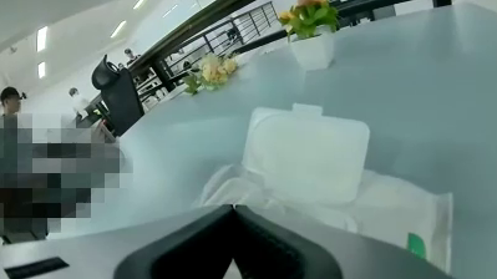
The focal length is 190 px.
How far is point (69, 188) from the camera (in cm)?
12.1
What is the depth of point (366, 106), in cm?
20.5
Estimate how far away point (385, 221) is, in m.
0.08
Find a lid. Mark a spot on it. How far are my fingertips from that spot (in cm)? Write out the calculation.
Where the fingertips would meet: pixel (225, 205), depth ≈ 10.7 cm
Lid: pixel (307, 156), depth ≈ 12.6 cm
Forward = object depth - fingertip depth = 12.6 - 10.7 = 1.9 cm
Right of the fingertips ≈ 5.5 cm
Down from the fingertips ≈ -2.6 cm
Straight-line distance = √(forward² + right² + down²) = √(1.9² + 5.5² + (-2.6)²) = 6.4 cm
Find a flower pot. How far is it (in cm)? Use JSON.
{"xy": [313, 51], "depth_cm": 32.4}
